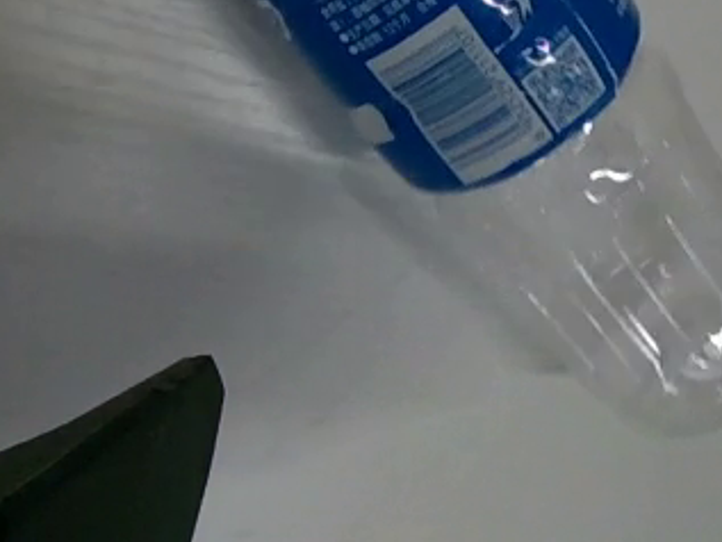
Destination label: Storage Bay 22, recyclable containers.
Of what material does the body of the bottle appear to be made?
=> The body of the bottle appears to be made of clear plastic.
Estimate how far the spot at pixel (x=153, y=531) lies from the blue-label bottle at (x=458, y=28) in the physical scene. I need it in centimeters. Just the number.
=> 9.3
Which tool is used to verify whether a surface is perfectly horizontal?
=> A spirit level
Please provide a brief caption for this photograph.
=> Bottle lying on a pale surface
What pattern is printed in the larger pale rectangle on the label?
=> The larger pale rectangle bears a barcode made up of parallel stripes.
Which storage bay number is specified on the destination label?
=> The destination label specifies storage bay 22.
